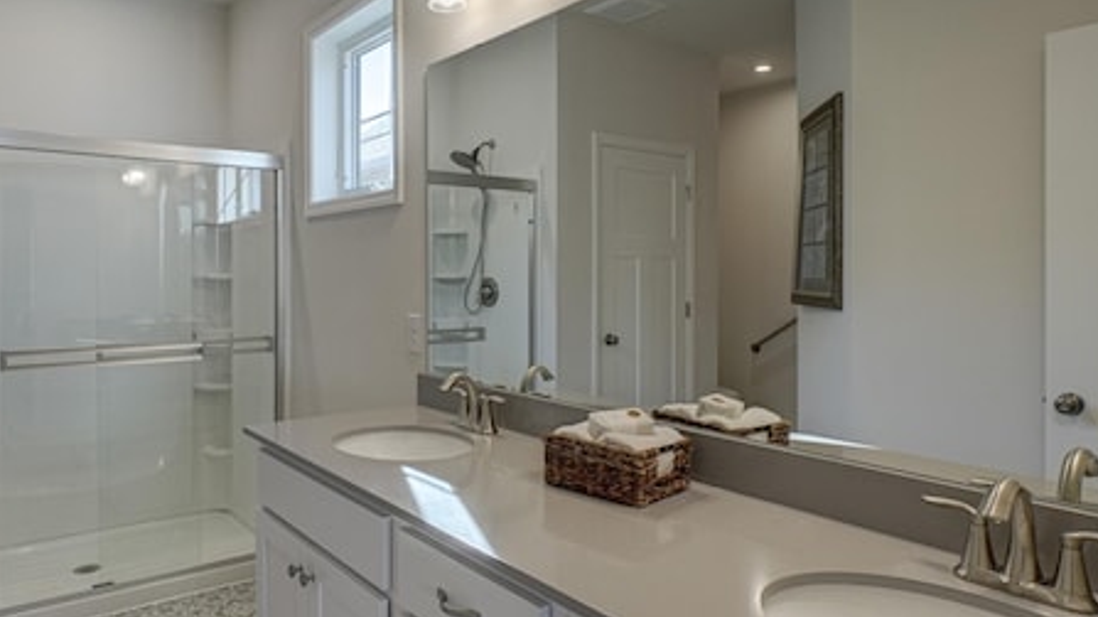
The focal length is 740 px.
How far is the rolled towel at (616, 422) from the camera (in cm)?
135.5
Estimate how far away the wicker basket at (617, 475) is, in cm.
130.5
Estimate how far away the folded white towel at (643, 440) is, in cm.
130.8
